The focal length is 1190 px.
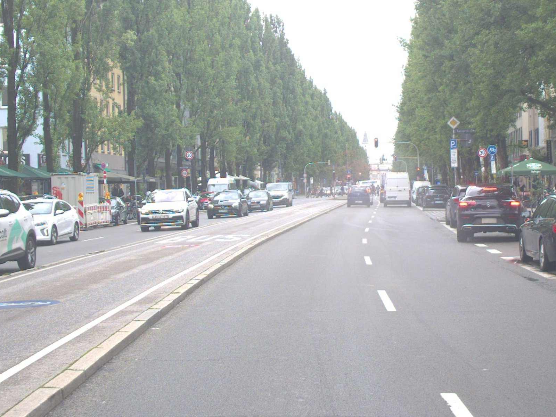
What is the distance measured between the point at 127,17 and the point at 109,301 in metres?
60.5

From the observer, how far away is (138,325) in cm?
1252

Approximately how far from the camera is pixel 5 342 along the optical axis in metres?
11.4

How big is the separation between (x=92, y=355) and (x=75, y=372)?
0.96 metres

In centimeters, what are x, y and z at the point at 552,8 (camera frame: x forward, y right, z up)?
(3685, 850, 615)

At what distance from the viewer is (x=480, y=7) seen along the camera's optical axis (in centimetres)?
4248

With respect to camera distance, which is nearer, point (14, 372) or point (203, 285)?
point (14, 372)

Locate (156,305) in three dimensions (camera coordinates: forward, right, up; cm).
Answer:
(1442, -147, -117)

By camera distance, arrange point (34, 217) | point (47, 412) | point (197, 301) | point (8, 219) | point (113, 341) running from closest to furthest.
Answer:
1. point (47, 412)
2. point (113, 341)
3. point (197, 301)
4. point (8, 219)
5. point (34, 217)

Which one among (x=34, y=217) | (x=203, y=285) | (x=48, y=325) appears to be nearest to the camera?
(x=48, y=325)

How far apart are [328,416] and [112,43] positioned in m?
67.4

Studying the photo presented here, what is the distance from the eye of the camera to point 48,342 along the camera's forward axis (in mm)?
11286

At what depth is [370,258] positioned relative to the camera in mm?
25024

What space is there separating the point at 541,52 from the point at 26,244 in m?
24.3

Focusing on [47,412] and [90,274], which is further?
[90,274]

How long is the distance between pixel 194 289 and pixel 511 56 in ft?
93.6

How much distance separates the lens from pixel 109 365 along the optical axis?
32.5 feet

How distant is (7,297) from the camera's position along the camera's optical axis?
16.2m

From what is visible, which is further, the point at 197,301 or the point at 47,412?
the point at 197,301

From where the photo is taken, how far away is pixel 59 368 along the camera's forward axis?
945 centimetres

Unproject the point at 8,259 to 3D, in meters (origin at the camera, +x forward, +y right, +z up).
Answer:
(22.42, -5.07, -0.95)

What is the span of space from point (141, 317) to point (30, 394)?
15.5ft

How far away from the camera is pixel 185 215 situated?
46.3 meters
